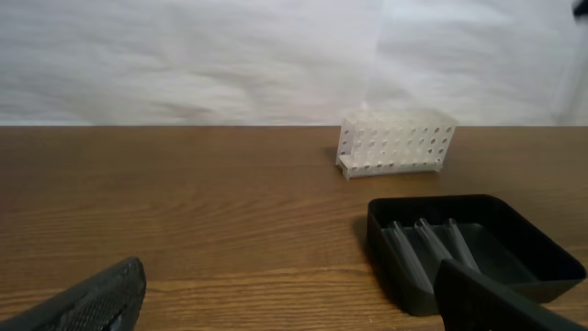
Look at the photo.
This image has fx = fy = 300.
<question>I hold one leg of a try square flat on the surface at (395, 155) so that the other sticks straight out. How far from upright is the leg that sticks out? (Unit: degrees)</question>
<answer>88 deg</answer>
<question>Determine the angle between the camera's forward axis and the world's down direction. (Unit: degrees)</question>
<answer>60 deg</answer>
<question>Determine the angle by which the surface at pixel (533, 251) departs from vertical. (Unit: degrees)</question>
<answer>9 deg</answer>
